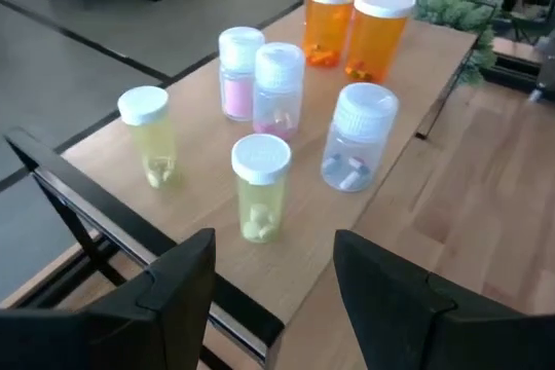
### In the unaltered camera image, is the orange bottle at [332, 29] to the left or right of the gripper?
Right.

### If a torch held at the camera lights two identical objects, which ends up lit more strongly, the orange bottle at [332, 29] or the white cap at [261, 154]?
The white cap.

